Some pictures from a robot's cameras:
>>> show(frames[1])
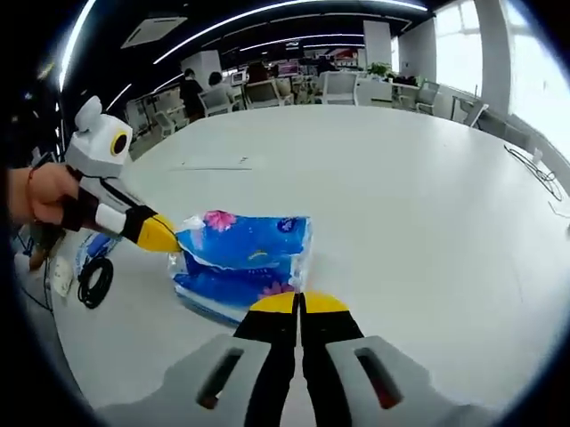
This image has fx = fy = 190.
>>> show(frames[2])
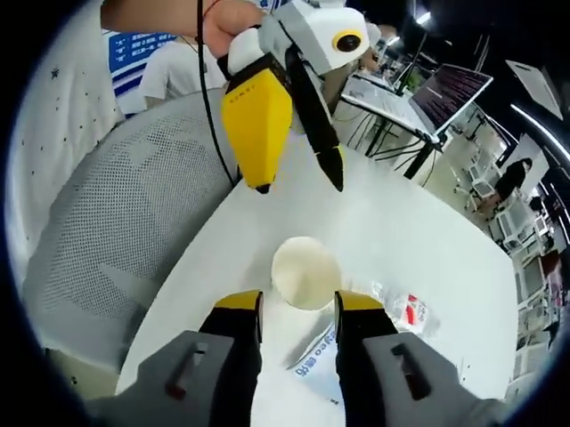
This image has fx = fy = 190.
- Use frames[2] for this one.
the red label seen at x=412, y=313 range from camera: 17.4 centimeters
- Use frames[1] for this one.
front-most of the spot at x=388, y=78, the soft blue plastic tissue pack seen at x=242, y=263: the soft blue plastic tissue pack seen at x=242, y=263
